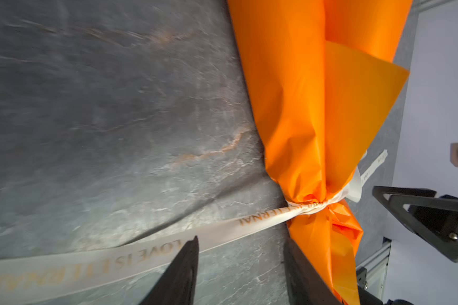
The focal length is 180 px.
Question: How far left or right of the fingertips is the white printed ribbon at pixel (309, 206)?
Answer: right by 3.4 in

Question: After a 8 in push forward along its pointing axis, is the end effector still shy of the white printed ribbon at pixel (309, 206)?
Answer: no

